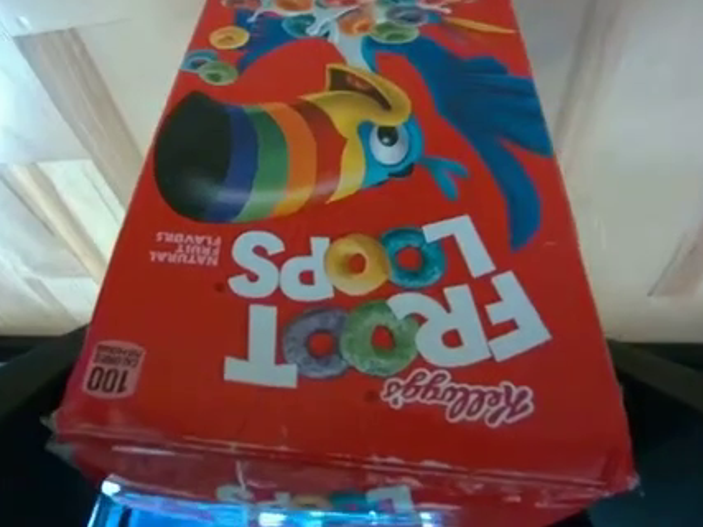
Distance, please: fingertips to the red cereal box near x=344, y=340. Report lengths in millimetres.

40

